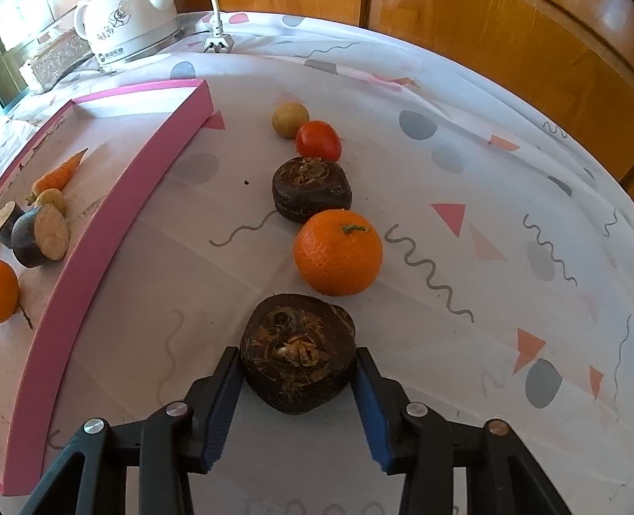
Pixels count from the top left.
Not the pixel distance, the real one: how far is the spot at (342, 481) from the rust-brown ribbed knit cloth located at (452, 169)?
This image doesn't seem to have a rust-brown ribbed knit cloth in it.
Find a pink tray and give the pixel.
(82, 241)
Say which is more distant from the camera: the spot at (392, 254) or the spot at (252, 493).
The spot at (392, 254) is deeper.
